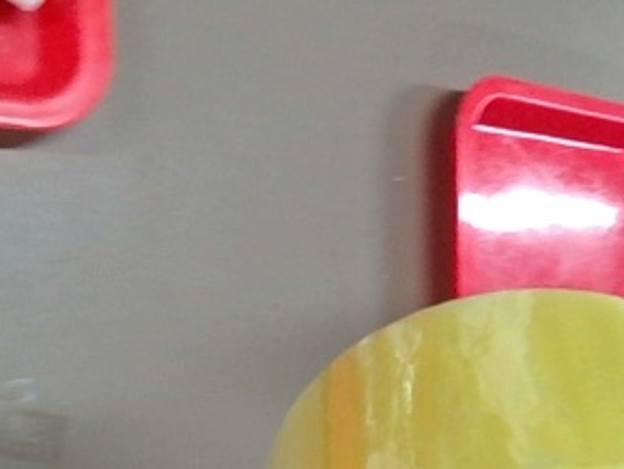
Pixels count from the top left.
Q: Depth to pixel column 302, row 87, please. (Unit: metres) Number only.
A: 0.483
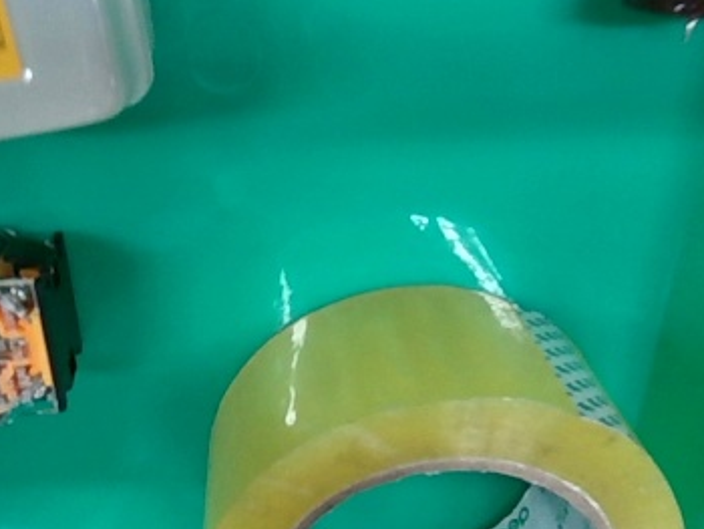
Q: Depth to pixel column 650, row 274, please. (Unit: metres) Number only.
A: 0.201
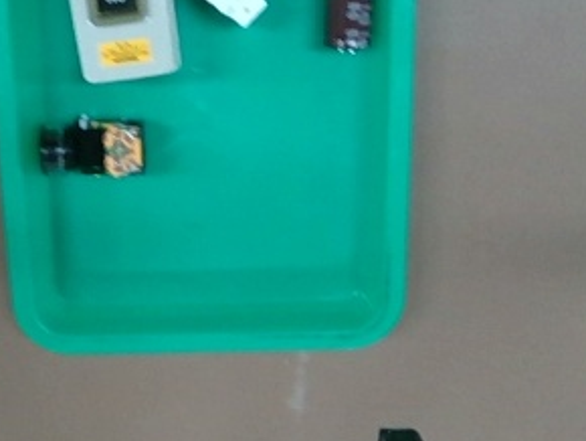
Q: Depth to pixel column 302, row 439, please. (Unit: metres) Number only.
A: 0.605
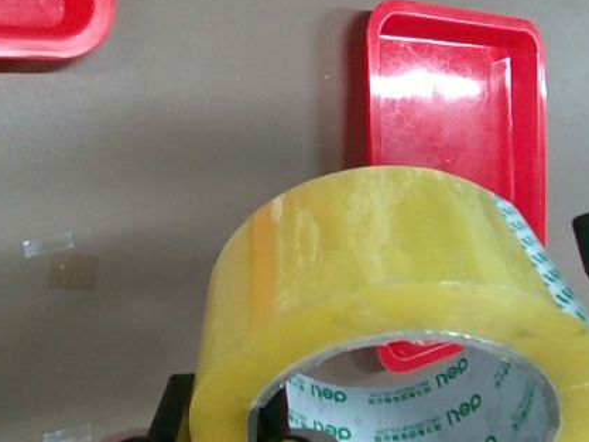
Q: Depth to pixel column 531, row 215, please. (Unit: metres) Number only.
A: 0.637
